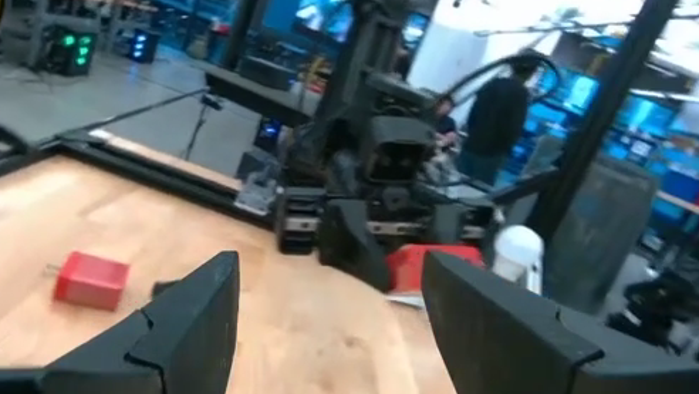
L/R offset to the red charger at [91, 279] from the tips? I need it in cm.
18.2 centimeters to the left
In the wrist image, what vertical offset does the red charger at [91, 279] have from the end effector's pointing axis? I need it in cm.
16.0 centimeters down
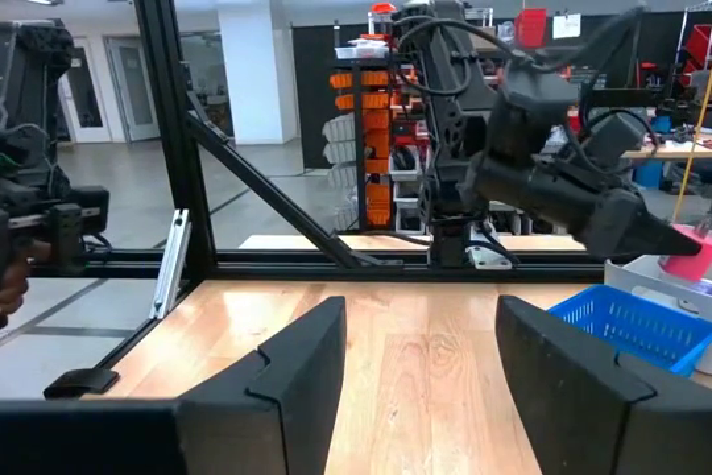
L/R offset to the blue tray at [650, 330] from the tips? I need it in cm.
24.9 centimeters to the right
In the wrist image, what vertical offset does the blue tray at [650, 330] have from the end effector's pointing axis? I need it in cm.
16.9 centimeters down
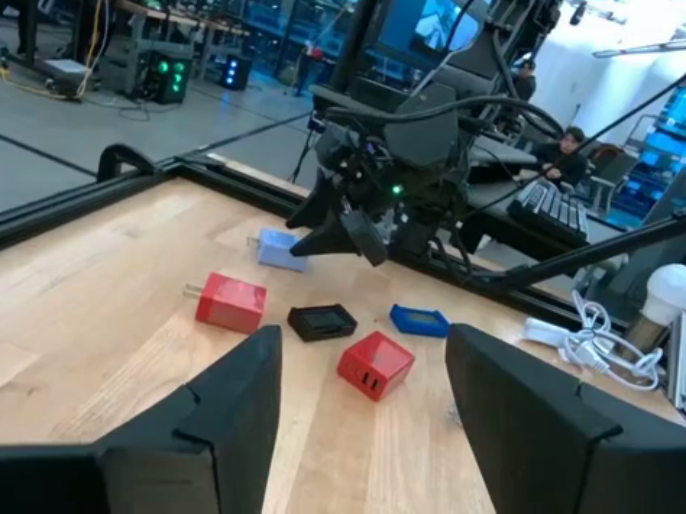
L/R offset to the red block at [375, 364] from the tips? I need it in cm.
3.6 centimeters to the right
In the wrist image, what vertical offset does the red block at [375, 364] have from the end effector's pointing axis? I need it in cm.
16.3 centimeters down
